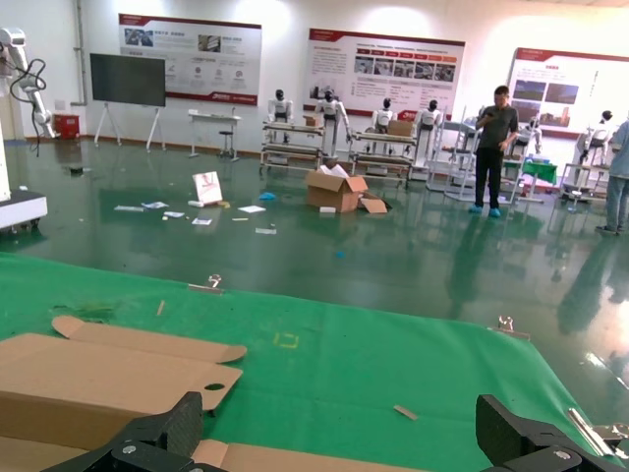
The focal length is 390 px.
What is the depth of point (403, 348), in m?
0.65
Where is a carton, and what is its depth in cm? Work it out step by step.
Position in the image: (328, 191)
Edges: (307, 189), (359, 195)
Size in the image = sqrt((359 - 307)^2 + (195 - 189)^2) = 52 px
True size: about 58.7 cm
Depth = focal length * true size / size in the image = 390 * 58.7 / 52 = 440.2 cm
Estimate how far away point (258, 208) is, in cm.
409.2
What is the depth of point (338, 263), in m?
2.93
